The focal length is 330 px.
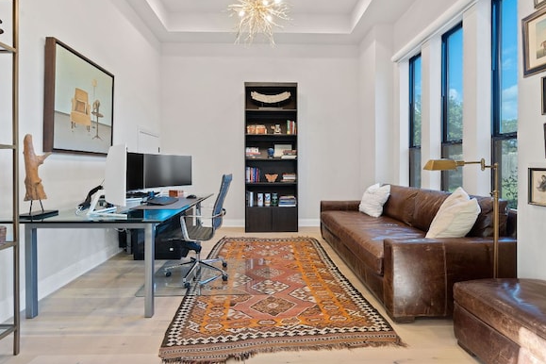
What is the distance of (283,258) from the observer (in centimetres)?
380

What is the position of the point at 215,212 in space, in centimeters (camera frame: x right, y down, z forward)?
(-54, 29, 311)

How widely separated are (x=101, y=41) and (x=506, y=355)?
430cm

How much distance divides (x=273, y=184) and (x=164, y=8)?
317 centimetres

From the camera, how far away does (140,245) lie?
3.77m

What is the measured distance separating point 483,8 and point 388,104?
2.09 metres

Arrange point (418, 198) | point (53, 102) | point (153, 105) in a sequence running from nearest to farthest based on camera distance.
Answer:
1. point (53, 102)
2. point (418, 198)
3. point (153, 105)

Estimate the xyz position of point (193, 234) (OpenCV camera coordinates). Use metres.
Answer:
(-0.74, 0.49, 3.10)

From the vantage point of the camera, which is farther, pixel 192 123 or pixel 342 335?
pixel 192 123

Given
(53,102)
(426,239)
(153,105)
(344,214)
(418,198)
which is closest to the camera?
(426,239)

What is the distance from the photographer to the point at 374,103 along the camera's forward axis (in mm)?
5177

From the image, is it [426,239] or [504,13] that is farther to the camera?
[504,13]

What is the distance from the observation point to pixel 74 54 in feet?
10.1

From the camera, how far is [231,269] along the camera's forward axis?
3.41 metres

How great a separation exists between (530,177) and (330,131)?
3.97 meters

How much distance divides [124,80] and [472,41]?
12.9ft

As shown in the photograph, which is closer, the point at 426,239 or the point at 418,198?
the point at 426,239

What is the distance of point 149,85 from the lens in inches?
204

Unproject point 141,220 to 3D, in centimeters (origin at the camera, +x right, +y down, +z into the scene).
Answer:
(-89, 26, 227)

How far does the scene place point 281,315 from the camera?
2343mm

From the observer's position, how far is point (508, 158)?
301cm

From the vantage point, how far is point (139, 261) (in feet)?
12.2

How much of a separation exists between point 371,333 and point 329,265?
4.77 ft
